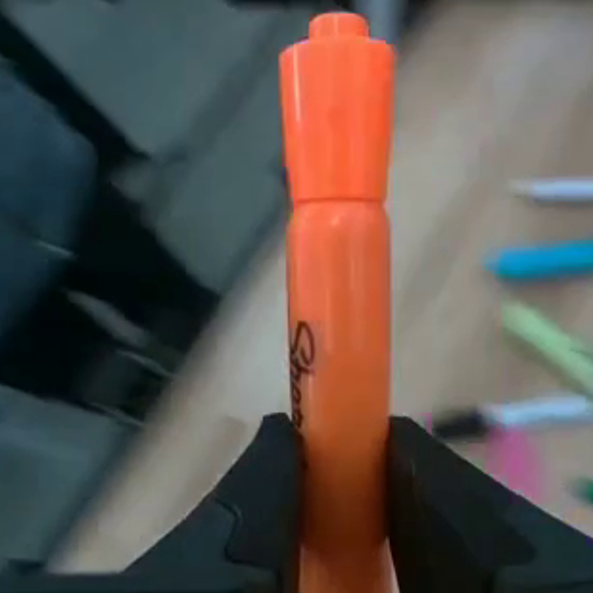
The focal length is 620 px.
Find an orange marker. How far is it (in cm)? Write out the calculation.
Pixel: (336, 66)
Edges: (290, 343), (388, 343)
Apparent size = 388 - 290 = 98 px
Physical size ≈ 1.5 cm
Depth = focal length · physical size / apparent size = 620 · 1.5 / 98 = 9.5 cm
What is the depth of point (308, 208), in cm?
9.6
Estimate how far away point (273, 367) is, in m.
0.434
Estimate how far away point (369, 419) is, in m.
0.096
